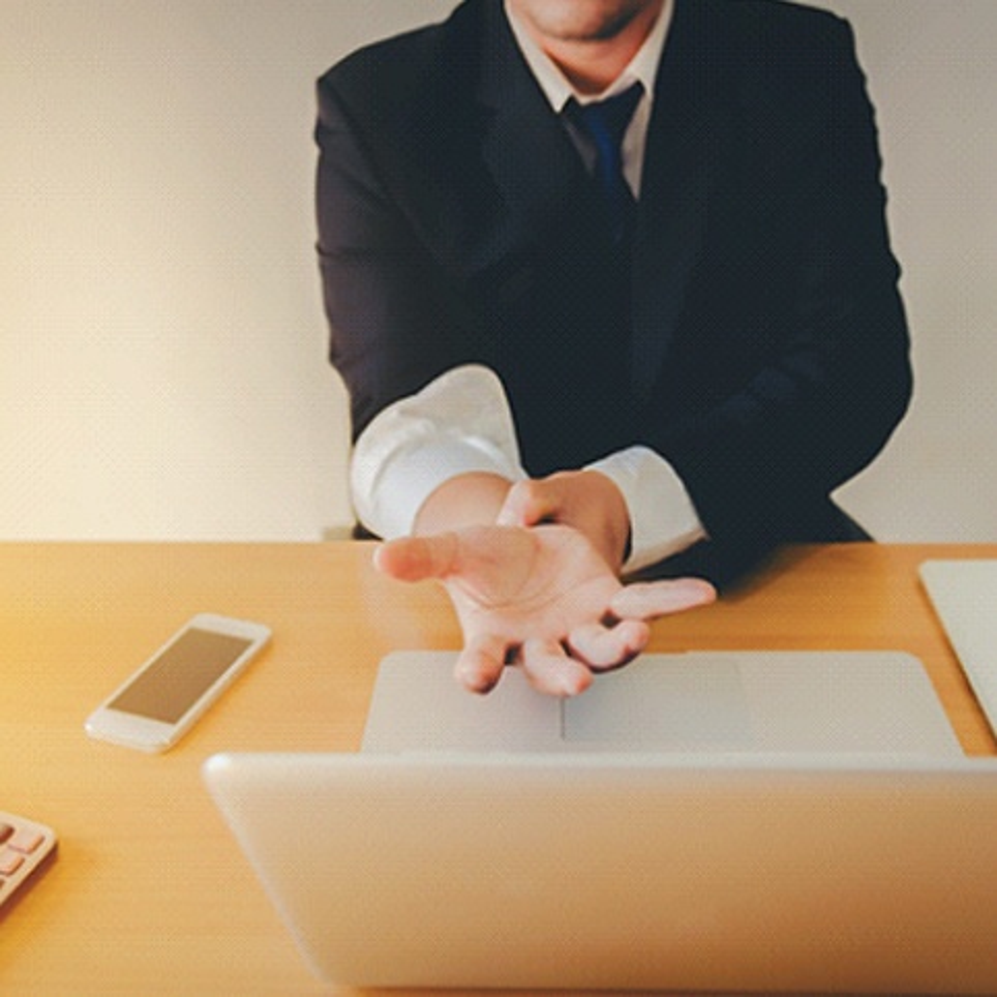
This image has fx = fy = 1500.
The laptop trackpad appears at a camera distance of 79.0 centimetres.
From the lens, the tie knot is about 113.4 centimetres away.
